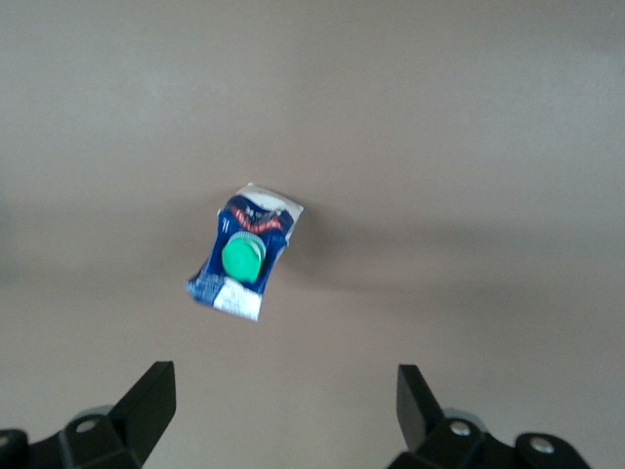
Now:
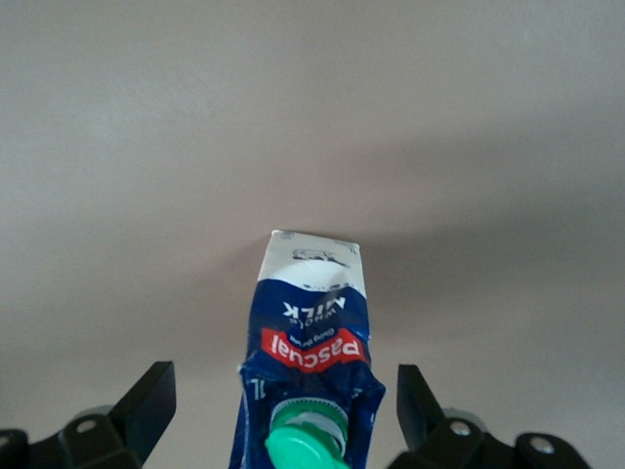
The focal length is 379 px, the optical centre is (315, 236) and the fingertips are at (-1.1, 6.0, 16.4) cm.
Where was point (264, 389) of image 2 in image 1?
[227, 228]
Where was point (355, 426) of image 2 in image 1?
[268, 257]
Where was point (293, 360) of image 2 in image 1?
[245, 225]
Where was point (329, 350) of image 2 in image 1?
[265, 225]
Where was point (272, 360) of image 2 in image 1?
[235, 217]
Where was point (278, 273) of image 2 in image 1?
[245, 196]
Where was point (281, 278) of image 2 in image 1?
[248, 197]
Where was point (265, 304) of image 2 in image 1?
[236, 202]
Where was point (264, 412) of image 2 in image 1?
[224, 240]
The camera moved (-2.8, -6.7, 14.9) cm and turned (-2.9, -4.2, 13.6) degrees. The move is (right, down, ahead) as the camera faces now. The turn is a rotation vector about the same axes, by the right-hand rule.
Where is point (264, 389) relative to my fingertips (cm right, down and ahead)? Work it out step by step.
Match in image 1: (227, 228)
Lens distortion: small
With the camera's turn undone = (227, 228) rotated by (2.9, 4.2, -13.6) degrees = (254, 227)
Shift in y = 227 - 389 = -162 px
Pixels from centre = 227 - 236 = -9 px
Depth = (focal length × move down - pixels from centre × move ahead) / shift = (379 × (-6.7) - (-9) × 14.9) / (-162) = (-2539.3 - (-134.1)) / (-162) = -2405.2 / (-162) = 14.8 cm
Right of the camera = (x - centre x) × depth / focal length = (264 - 315) × 14.8 / 379 = -2.0 cm
Down from the camera = (y - centre y) × depth / focal length = (389 - 236) × 14.8 / 379 = 6.0 cm
From the fingertips = (right, down, depth) - fingertips = (-2.0, 6.0, 14.8) - (-1.1, 6.0, 16.4) = (-0.9, 0.0, -1.6) cm
Between the fingers? yes
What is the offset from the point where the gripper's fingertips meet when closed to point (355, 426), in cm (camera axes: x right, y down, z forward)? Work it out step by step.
Match in image 1: (268, 257)
Lens distortion: small
With the camera's turn undone = (268, 257) rotated by (2.9, 4.2, -13.6) degrees = (300, 245)
Shift in y = 245 - 426 = -181 px
Pixels from centre = 245 - 236 = 9 px
Depth = (focal length × move down - pixels from centre × move ahead) / shift = (379 × (-6.7) - 9 × 14.9) / (-181) = (-2539.3 - 134.1) / (-181) = -2673.4 / (-181) = 14.8 cm
Right of the camera = (x - centre x) × depth / focal length = (355 - 315) × 14.8 / 379 = 1.6 cm
Down from the camera = (y - centre y) × depth / focal length = (426 - 236) × 14.8 / 379 = 7.4 cm
From the fingertips = (right, down, depth) - fingertips = (1.6, 7.4, 14.8) - (-1.1, 6.0, 16.4) = (2.7, 1.4, -1.6) cm
Between the fingers? maybe
